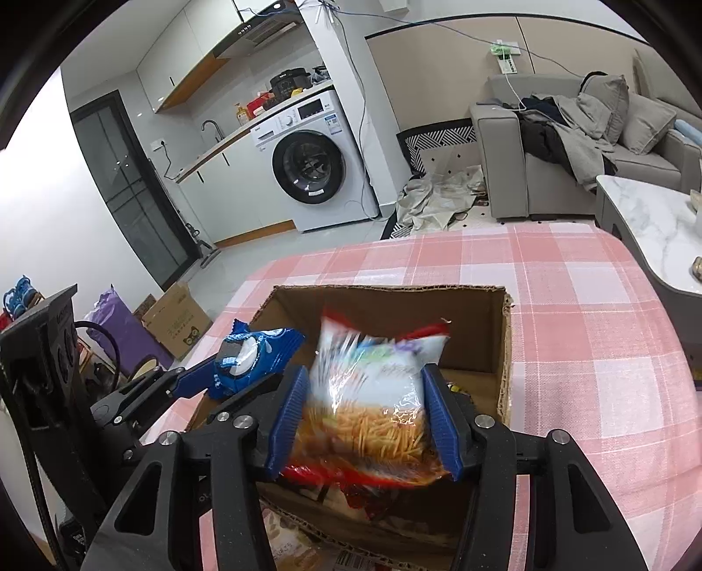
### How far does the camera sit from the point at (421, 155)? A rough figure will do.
182 cm

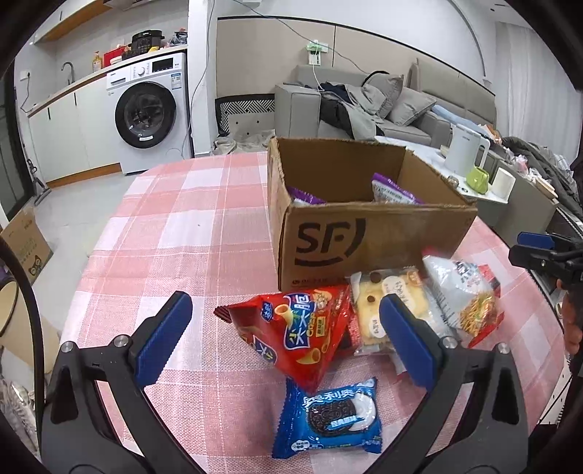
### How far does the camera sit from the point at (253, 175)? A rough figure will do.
51 cm

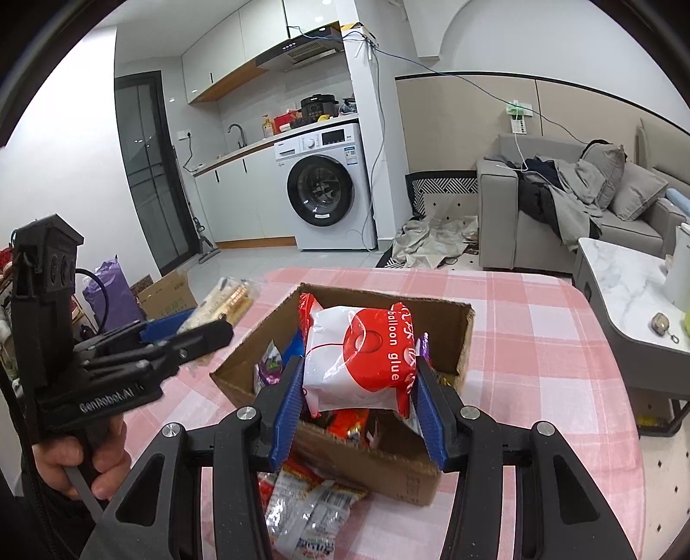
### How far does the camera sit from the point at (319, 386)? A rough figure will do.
10 cm

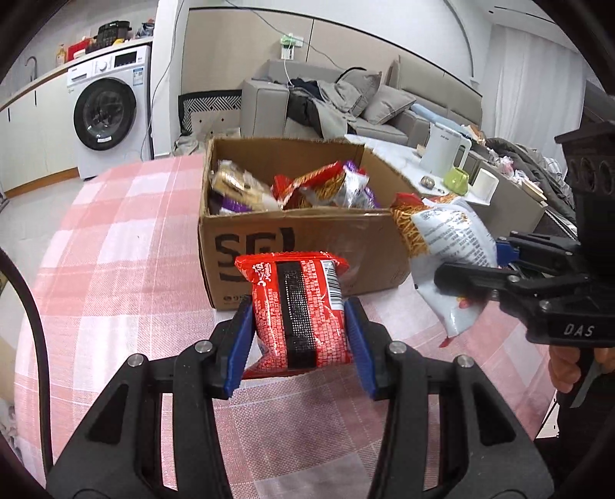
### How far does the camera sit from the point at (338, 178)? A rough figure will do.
23 cm

